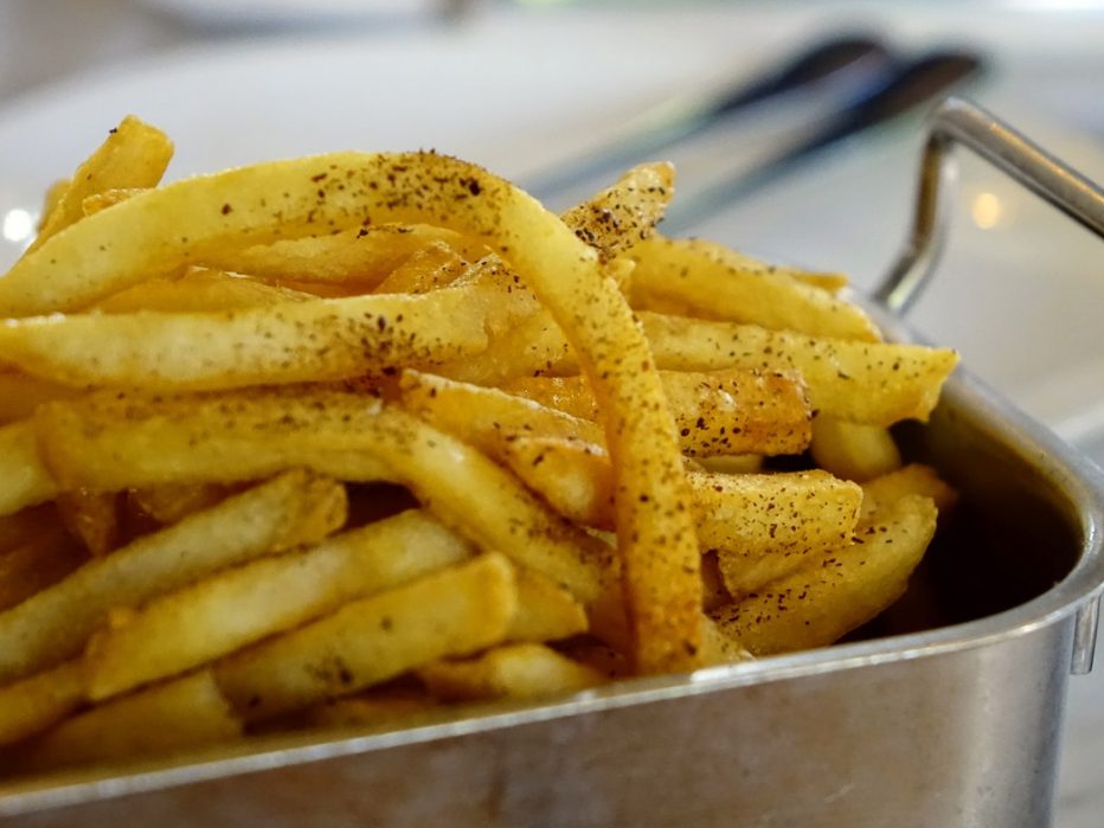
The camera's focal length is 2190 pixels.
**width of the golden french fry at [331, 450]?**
approx. 8mm

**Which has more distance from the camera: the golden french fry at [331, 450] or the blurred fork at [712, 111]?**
the blurred fork

